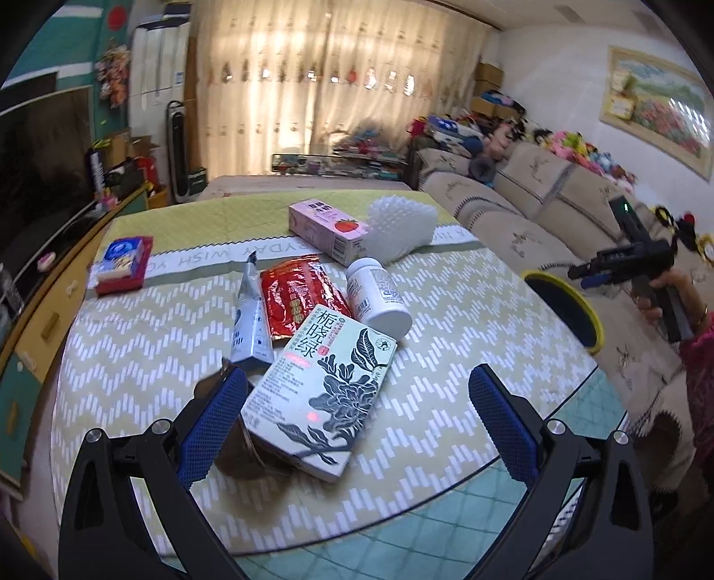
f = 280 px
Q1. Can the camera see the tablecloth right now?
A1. Yes.

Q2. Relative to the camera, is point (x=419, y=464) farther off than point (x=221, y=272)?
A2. No.

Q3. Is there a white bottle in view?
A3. Yes.

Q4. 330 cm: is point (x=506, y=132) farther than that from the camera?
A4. No.

